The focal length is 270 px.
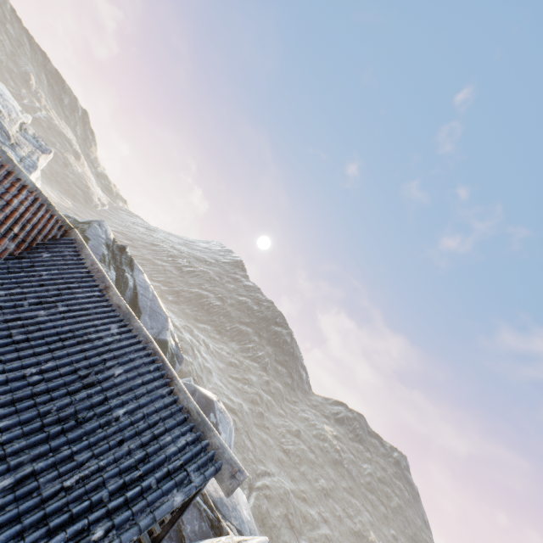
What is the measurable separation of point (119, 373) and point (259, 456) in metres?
49.2

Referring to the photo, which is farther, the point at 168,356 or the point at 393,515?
the point at 393,515

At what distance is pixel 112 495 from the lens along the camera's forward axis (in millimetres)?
3465

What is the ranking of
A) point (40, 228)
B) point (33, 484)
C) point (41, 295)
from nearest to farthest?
point (33, 484) → point (41, 295) → point (40, 228)

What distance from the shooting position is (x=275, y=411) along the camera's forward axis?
69.0 metres

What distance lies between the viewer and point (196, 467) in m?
4.11

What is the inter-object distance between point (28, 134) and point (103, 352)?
23078 mm

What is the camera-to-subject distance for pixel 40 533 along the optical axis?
2.93 meters

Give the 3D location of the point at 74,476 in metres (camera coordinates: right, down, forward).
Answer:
(-2.50, 2.59, 3.44)

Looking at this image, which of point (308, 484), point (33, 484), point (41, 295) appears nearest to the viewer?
point (33, 484)

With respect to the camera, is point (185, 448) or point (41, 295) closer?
point (185, 448)

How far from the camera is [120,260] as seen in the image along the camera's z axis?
22875 mm

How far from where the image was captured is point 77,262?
6.82 meters

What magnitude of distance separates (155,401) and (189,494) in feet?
5.00

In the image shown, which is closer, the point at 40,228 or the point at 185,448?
the point at 185,448

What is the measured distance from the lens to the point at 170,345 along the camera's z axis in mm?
23500

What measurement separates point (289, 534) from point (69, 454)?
44.7 m

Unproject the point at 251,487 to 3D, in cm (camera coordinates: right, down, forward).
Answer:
(-266, 2881, 3622)

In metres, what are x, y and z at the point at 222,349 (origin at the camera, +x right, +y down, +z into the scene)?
(-13.80, 21.96, 76.81)

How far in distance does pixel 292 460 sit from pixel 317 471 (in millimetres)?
9188

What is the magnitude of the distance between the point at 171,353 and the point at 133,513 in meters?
21.8

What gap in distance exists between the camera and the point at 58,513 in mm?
3137

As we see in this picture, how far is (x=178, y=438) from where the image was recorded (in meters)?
4.39
